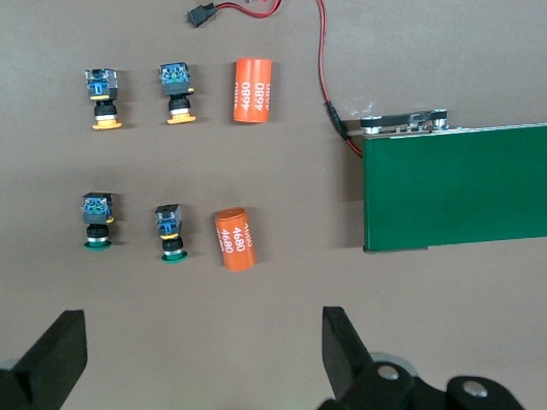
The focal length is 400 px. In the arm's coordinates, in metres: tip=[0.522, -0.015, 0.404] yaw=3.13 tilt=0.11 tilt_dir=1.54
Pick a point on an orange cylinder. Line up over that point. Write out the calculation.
Orange cylinder: at (232, 221)
Where the gripper would land: (225, 151)
Error right in the image ≈ 0.008 m
Error up in the image ≈ -0.089 m
Image right, in the arm's axes = (cos(yaw), sin(yaw)) = (cos(3.13), sin(3.13)) = (-1.000, 0.012)
Image up, in the arm's axes = (-sin(yaw), cos(yaw)) = (-0.012, -1.000)
Move = error right × image right + error up × image up = 0.008 × (-1.000, 0.012) + (-0.089) × (-0.012, -1.000) = (-0.007, 0.089) m
Goal = tip + move = (0.522, -0.015) + (-0.007, 0.089) = (0.515, 0.074) m
Distance to move = √((-0.007)² + 0.089²) = 0.089 m
Lined up to begin with (within 0.02 m)? 0.089 ≥ 0.02, so no
